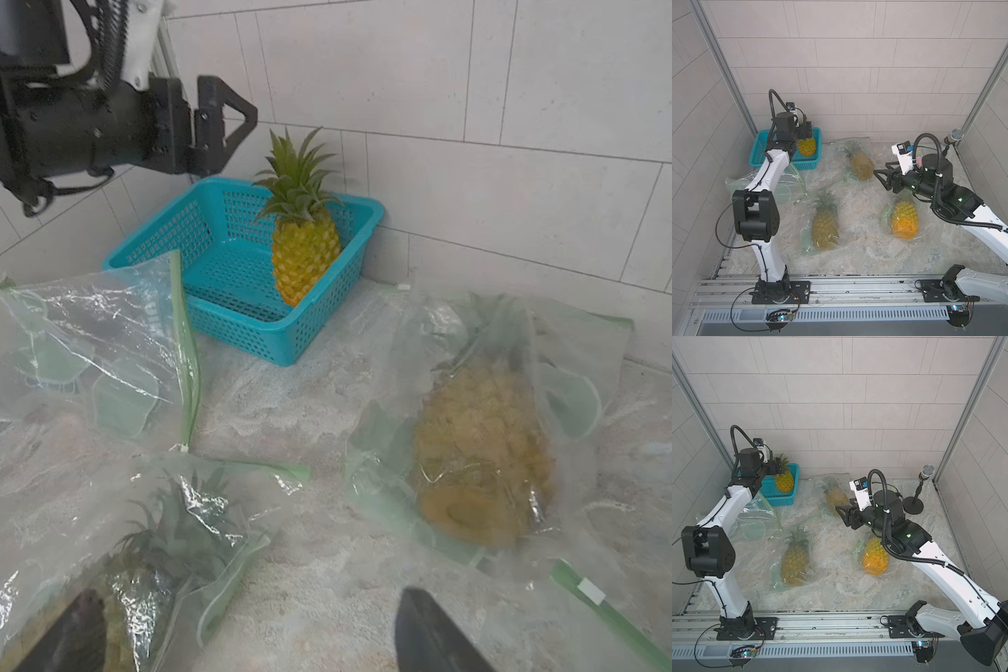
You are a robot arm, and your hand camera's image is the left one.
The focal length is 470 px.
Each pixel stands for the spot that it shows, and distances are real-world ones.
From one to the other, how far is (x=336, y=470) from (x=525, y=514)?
0.628 feet

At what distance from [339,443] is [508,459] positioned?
0.194m

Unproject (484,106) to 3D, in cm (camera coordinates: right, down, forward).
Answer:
(13.9, -20.9, 49.7)

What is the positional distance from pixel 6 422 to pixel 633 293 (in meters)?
0.790

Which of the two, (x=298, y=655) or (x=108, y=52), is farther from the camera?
(x=298, y=655)

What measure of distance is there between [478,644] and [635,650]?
4.22 inches

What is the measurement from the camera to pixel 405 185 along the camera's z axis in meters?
0.595

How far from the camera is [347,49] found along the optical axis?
52.8 cm

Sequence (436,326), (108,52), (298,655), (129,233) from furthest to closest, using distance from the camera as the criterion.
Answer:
(129,233) > (436,326) > (298,655) > (108,52)

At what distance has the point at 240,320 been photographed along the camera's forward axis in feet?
1.779

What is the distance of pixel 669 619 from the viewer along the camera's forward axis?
40.4 cm

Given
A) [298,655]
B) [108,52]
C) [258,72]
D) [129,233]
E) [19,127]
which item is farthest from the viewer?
[129,233]

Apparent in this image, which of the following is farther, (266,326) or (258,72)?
(258,72)

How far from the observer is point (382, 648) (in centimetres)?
39.5

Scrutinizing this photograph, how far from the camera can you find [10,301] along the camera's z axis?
0.581 m

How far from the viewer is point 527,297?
60.5 cm

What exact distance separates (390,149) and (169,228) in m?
0.365

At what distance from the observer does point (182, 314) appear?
56.9 cm

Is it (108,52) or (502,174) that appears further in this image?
(502,174)

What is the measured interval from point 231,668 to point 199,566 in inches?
3.31

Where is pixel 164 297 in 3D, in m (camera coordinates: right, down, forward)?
(-0.224, -0.046, 0.572)

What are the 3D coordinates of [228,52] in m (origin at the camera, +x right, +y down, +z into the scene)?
(-0.146, -0.350, 0.608)

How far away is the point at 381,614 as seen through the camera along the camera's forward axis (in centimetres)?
41.3
